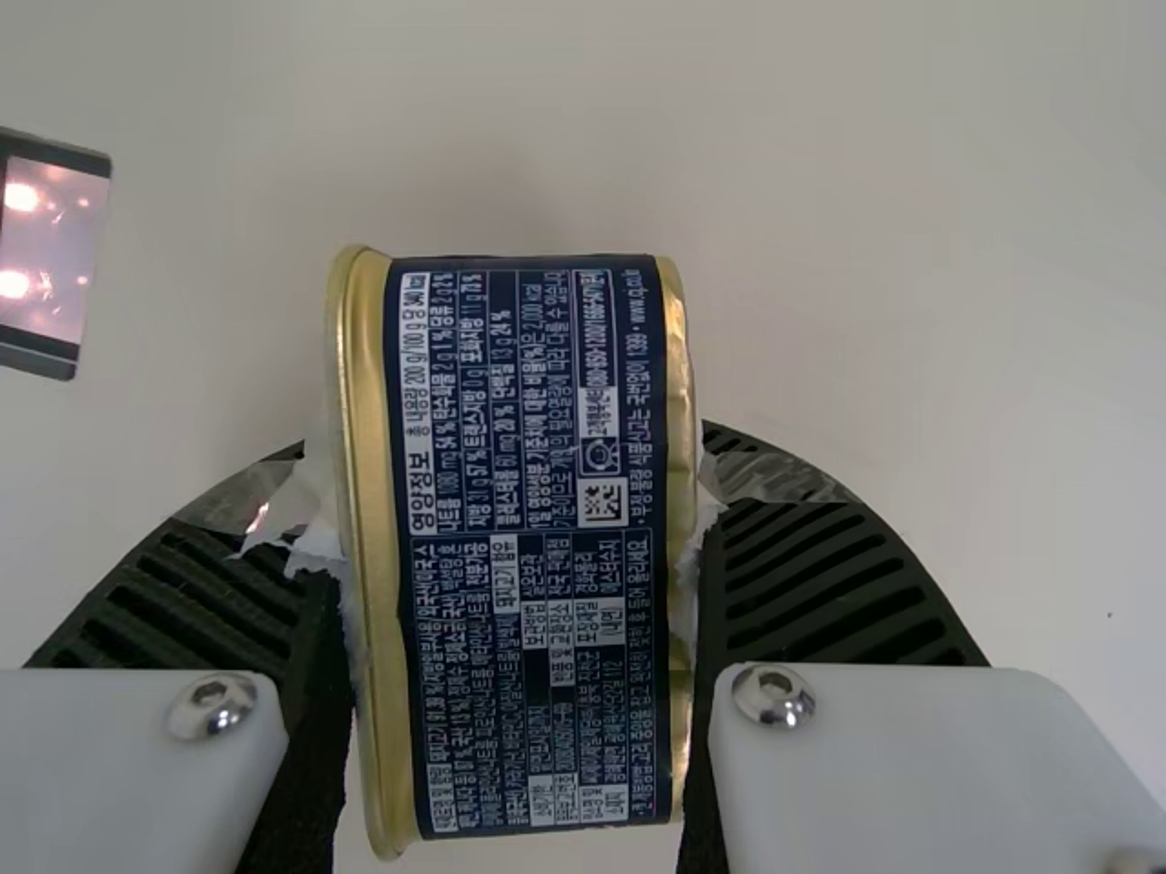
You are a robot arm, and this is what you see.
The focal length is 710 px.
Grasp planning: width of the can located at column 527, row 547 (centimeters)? 4.5 centimeters
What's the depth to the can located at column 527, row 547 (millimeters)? 98 millimeters
